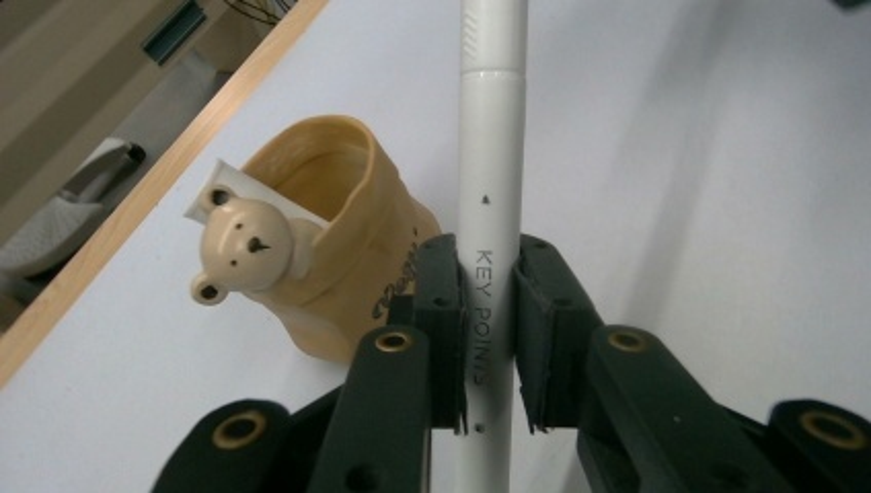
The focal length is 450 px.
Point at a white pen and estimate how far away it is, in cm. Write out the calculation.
Location: (491, 194)
Opposite edges: (456, 245), (518, 247)
Span in pixels = sqrt((518 - 456)^2 + (247 - 245)^2) = 62 px
Actual span ≈ 1.2 cm
Distance = focal length * actual span / span in pixels = 450 * 1.2 / 62 = 8.7 cm
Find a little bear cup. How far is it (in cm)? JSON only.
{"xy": [329, 241], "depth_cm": 14.7}
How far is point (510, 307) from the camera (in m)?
0.089
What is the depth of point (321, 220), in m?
0.175
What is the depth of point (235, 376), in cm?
22.8
